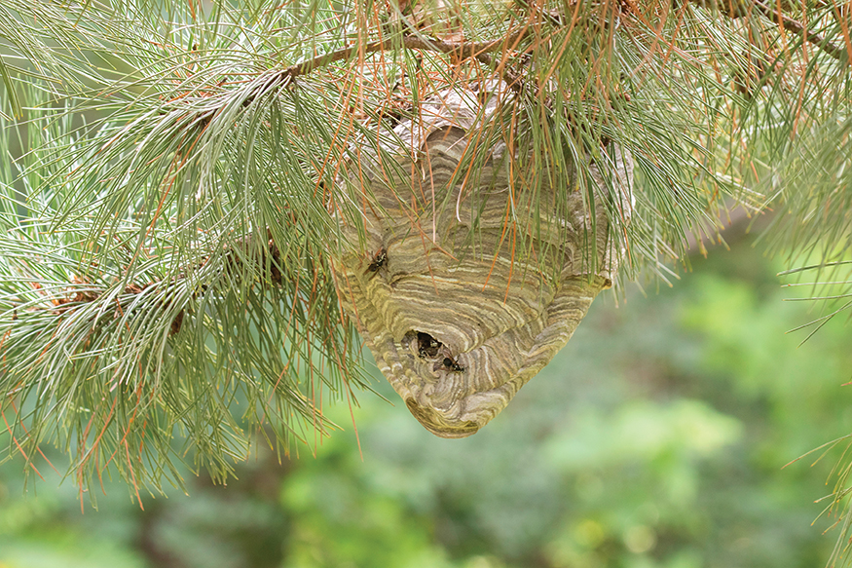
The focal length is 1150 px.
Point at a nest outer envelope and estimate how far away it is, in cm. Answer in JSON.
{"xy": [465, 274], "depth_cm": 83.4}
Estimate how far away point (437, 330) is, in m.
0.83
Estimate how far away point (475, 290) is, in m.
0.83
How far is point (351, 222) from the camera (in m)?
0.82
